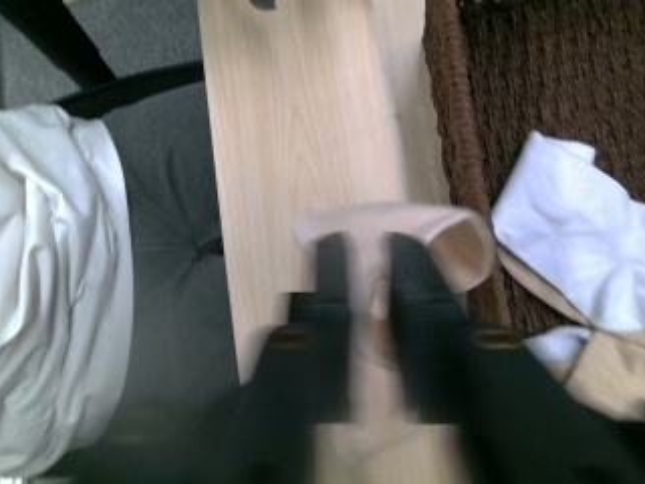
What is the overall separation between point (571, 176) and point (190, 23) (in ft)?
3.738

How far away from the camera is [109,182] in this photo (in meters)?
0.425

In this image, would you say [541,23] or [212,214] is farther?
[212,214]

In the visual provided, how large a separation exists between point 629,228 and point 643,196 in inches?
1.32

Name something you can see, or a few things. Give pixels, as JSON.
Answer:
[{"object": "sock", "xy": [371, 222]}]

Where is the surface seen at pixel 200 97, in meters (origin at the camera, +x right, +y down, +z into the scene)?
(-0.128, -0.152, 0.463)

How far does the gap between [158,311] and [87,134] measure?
20.1 centimetres

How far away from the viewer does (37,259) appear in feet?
1.122

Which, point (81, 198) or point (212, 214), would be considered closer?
point (81, 198)

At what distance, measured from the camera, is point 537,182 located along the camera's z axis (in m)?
0.285

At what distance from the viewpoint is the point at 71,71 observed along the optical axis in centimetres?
58.1

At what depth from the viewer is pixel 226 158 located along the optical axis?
0.355 metres

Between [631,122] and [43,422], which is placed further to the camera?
[43,422]

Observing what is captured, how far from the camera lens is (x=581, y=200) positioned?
27.8cm

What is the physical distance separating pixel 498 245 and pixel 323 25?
22.4 cm

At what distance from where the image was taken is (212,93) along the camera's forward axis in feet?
1.202

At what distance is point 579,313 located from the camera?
0.910 ft

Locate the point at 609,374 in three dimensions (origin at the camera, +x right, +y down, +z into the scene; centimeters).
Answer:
(17.4, 8.0, 26.2)
